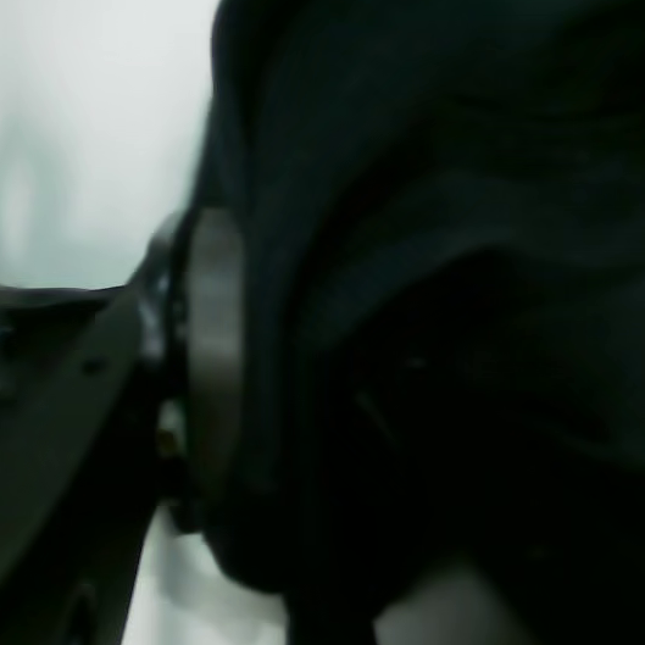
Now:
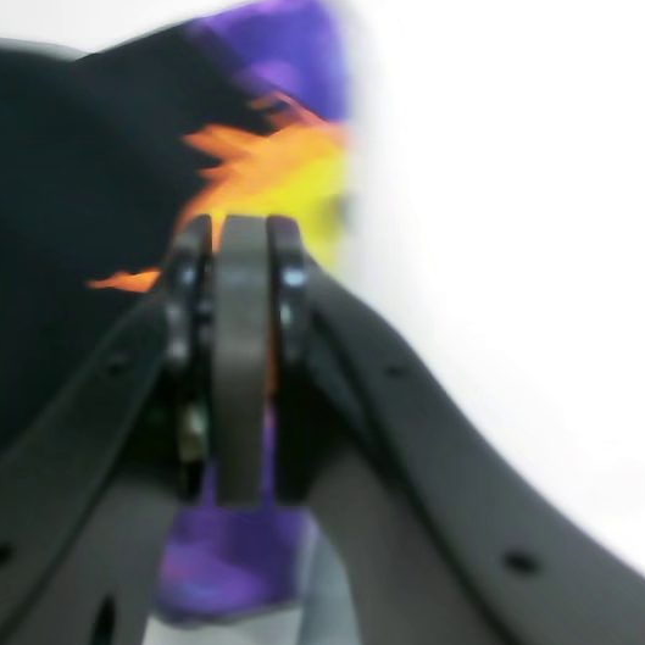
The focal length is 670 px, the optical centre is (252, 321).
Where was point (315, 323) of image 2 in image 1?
on the gripper
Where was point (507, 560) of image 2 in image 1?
on the gripper
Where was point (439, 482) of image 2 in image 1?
on the gripper
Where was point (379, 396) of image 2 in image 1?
on the gripper
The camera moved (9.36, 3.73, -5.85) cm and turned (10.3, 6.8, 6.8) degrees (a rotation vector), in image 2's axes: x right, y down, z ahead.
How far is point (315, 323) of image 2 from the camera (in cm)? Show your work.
In image 1: it moves with the camera, so can't triangulate
Depth by eye ≈ 9.5 cm
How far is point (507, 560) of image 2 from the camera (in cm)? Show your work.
In image 1: it moves with the camera, so can't triangulate
Depth by eye ≈ 5.9 cm
